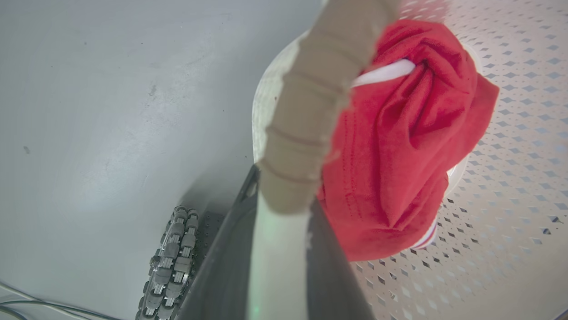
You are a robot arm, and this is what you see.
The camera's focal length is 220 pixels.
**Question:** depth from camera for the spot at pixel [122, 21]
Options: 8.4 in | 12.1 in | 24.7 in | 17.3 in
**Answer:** 12.1 in

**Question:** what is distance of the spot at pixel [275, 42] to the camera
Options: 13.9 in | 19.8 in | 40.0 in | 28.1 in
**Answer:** 13.9 in

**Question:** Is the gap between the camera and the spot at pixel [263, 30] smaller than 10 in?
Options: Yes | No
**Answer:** No

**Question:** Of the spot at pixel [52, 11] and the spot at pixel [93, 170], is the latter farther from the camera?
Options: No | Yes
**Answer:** Yes

